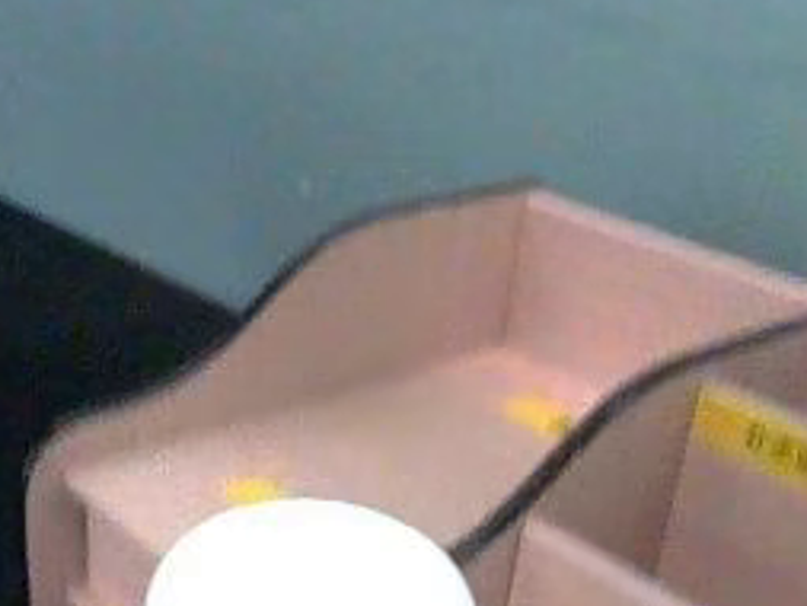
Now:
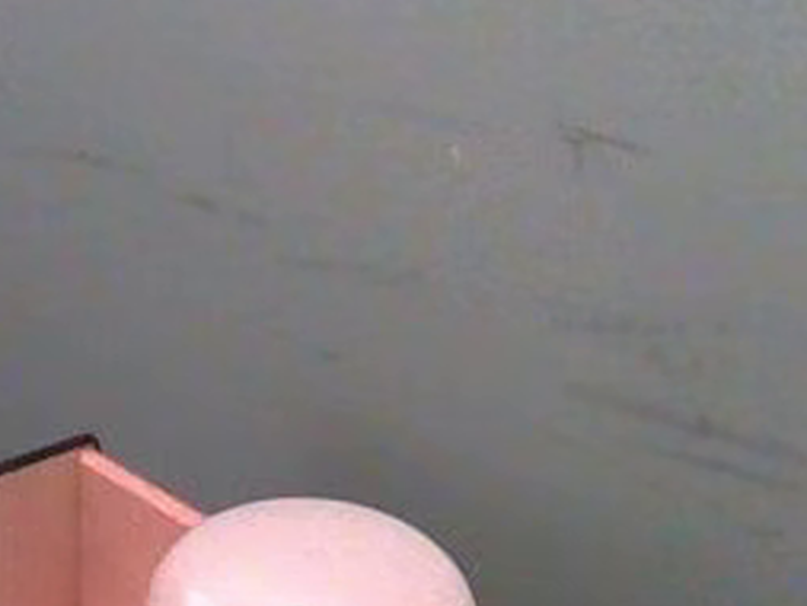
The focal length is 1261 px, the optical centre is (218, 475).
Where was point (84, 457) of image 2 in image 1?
[530, 197]
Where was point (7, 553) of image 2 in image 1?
[467, 267]
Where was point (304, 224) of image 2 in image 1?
[702, 32]
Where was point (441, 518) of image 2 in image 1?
[803, 277]
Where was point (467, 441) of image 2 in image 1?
out of view
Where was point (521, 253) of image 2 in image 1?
out of view
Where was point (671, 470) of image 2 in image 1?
out of view
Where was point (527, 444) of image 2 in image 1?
out of view
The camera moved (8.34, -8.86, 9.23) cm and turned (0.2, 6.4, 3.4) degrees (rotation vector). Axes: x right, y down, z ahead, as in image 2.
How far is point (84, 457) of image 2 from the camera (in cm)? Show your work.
Match in image 1: (530, 197)
Lens distortion: small
With the camera's turn undone = (530, 197) rotated by (-0.2, -6.4, -3.4) degrees = (367, 194)
Shift in x = 367 - 84 = 283 px
Pixels from centre = 367 - 218 = 149 px
Depth = (focal length * move right - pixels from centre * move ahead) / shift = (1261 * 8.34 - 149 * 9.23) / 283 = (10516.74 - 1375.27) / 283 = 9141.47 / 283 = 32.3 cm
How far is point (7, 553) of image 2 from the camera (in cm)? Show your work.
Match in image 1: (467, 267)
Lens distortion: small
With the camera's turn undone = (467, 267) rotated by (-0.2, -6.4, -3.4) degrees = (311, 265)
Shift in x = 311 - 7 = 304 px
Pixels from centre = 311 - 218 = 93 px
Depth = (focal length * move right - pixels from centre * move ahead) / shift = (1261 * 8.34 - 93 * 9.23) / 304 = (10516.74 - 858.39) / 304 = 9658.35 / 304 = 31.8 cm
